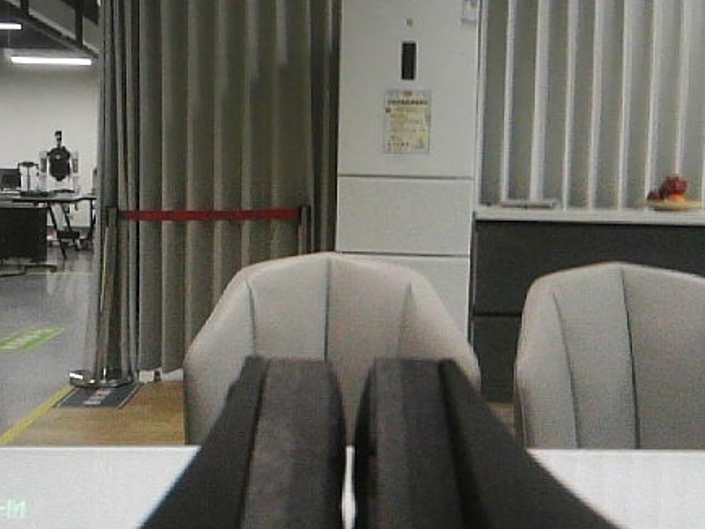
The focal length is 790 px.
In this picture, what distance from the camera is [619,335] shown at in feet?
4.612

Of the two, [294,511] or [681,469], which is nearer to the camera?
[294,511]

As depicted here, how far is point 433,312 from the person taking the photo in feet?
4.457

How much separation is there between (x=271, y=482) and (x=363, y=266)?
4.399ft

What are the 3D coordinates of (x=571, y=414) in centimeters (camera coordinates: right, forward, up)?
(36.2, 133.4, -24.7)

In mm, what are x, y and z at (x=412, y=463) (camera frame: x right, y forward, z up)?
(7, 93, -23)

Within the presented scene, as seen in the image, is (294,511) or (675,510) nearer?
(294,511)

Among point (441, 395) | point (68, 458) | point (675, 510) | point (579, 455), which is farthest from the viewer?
point (579, 455)

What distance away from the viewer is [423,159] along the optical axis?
3.287 metres

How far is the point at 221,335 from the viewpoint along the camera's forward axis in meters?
1.291

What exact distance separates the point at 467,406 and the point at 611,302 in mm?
1391

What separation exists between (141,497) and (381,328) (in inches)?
27.21

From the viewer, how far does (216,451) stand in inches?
3.52

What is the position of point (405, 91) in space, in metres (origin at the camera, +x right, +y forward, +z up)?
(0.223, 3.281, 0.719)

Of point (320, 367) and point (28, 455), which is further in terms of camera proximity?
point (28, 455)

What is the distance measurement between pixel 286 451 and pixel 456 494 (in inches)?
0.77

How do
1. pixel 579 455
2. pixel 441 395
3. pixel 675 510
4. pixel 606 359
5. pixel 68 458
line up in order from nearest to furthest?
pixel 441 395 < pixel 675 510 < pixel 68 458 < pixel 579 455 < pixel 606 359

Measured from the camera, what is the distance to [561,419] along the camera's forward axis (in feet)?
4.289

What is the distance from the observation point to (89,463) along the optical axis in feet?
2.683

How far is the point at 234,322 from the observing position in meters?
1.316

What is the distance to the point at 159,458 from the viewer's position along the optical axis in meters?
0.837
